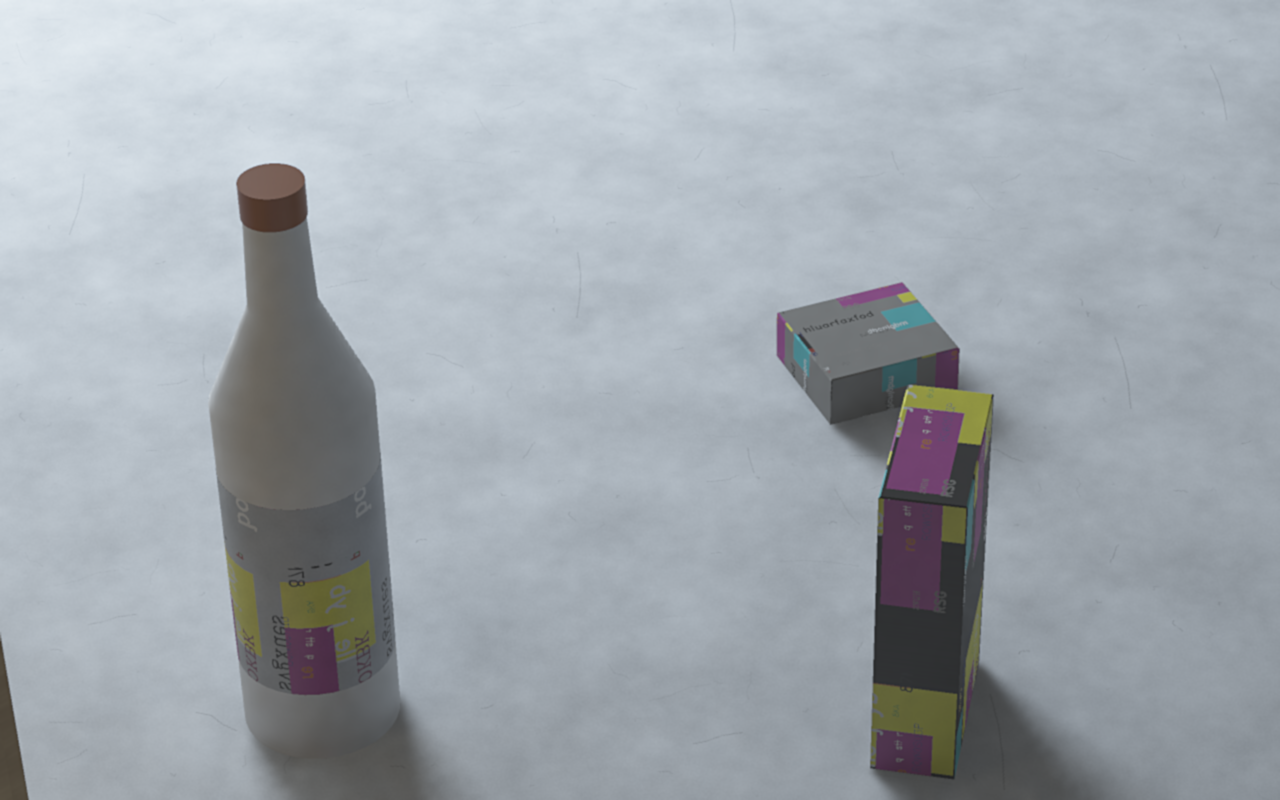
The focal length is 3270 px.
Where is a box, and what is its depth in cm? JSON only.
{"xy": [930, 580], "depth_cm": 147.9}
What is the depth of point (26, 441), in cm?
178.0
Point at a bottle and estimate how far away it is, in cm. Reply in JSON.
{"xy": [301, 497], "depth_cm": 147.5}
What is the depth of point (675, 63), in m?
2.102
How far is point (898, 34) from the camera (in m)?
2.127
